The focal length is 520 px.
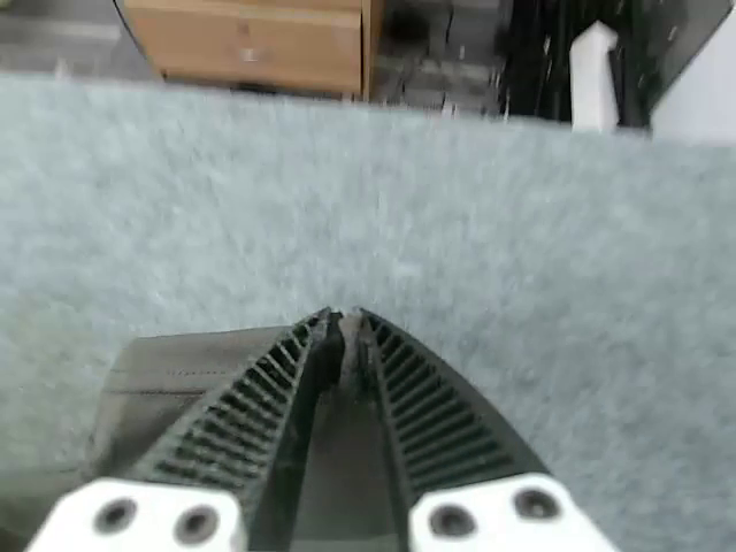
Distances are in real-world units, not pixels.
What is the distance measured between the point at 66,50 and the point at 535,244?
1.570m

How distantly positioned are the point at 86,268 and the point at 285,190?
0.127m

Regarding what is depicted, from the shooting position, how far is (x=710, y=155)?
1.091 ft

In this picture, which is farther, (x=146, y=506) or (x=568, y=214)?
(x=568, y=214)

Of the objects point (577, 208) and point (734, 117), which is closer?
point (577, 208)

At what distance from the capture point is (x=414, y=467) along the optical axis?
0.087 m

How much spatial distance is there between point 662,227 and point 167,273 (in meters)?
0.297

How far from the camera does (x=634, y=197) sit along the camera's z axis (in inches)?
12.68

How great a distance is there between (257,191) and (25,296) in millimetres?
147

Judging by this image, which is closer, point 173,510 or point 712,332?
point 173,510

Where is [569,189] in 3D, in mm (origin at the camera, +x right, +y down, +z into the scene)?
(129, -49, 325)

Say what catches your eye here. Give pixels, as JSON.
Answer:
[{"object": "wooden cabinet", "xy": [252, 46]}]

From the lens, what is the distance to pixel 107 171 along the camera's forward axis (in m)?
0.340

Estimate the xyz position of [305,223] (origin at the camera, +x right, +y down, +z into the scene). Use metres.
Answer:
(-0.035, -0.027, 0.321)

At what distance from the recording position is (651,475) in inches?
10.26

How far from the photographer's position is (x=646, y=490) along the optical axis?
0.258 meters

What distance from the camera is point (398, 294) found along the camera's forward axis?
0.985ft

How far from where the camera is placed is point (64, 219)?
1.073 ft
